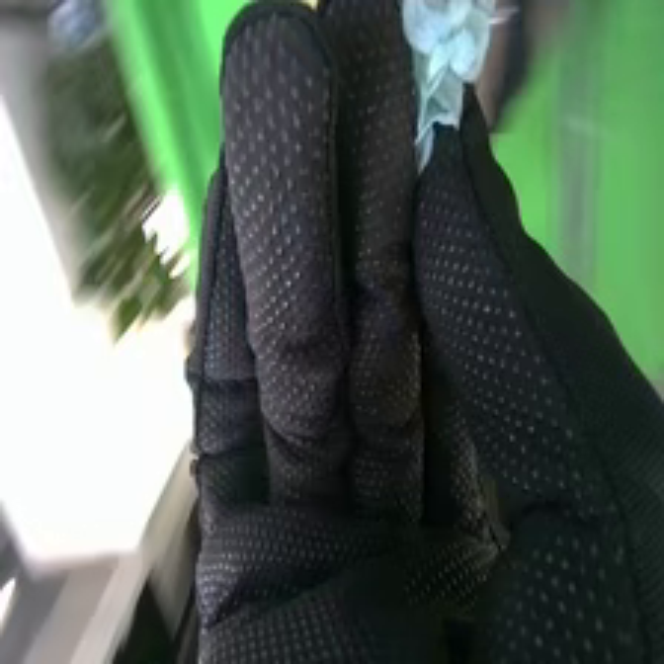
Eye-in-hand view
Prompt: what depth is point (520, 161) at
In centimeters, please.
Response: approx. 112.6cm

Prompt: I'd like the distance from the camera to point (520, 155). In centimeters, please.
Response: approx. 112.2cm

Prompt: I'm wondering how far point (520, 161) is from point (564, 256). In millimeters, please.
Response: approx. 256mm

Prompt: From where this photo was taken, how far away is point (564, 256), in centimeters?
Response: approx. 117.0cm

